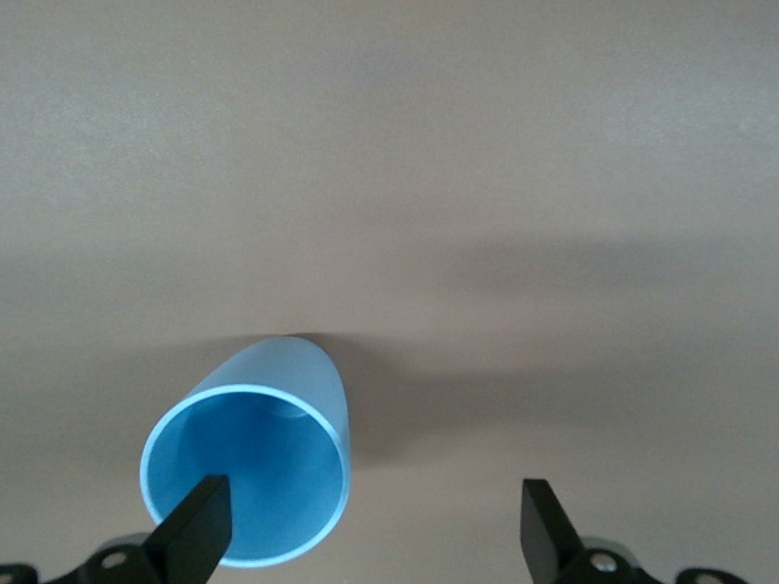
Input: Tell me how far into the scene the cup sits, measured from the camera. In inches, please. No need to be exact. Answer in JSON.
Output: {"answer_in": 11}
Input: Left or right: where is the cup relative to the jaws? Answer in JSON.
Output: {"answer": "left"}
